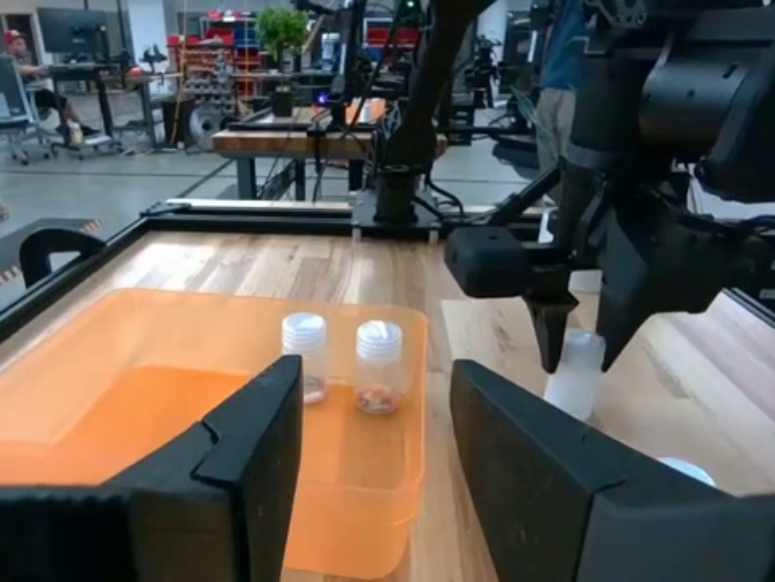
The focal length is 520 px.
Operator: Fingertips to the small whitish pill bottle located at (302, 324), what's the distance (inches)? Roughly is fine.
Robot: Close to 11 in.
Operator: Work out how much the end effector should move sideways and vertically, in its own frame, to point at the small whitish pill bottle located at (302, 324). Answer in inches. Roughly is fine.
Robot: It's 1 in to the left and 4 in down.
